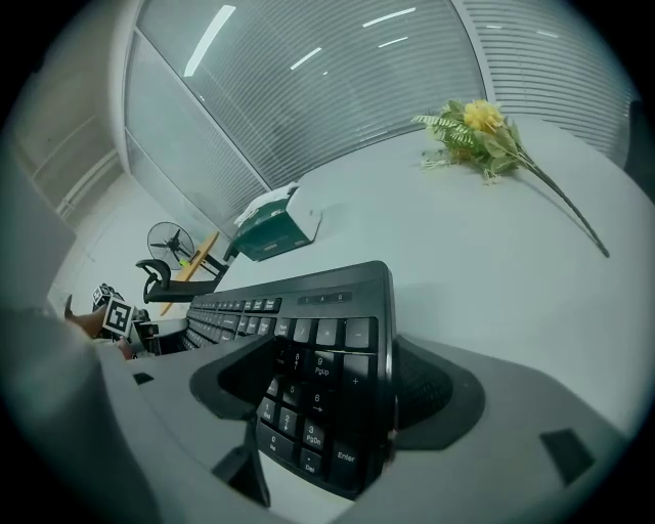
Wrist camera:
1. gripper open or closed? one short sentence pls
The gripper is open, with its fingers apart on either side of the object between them.
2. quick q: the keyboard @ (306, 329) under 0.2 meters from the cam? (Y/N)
Y
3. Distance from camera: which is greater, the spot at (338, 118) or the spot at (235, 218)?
the spot at (235, 218)
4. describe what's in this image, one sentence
A gripper is positioned around the numpad end of a black keyboard over a white table, with a green tissue box and a yellow artificial-looking flower on the table and a chair and fan in the background.
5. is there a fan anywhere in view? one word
Yes
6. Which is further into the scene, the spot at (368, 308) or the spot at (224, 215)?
the spot at (224, 215)
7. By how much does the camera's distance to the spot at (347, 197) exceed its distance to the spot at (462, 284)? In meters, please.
about 0.193 meters
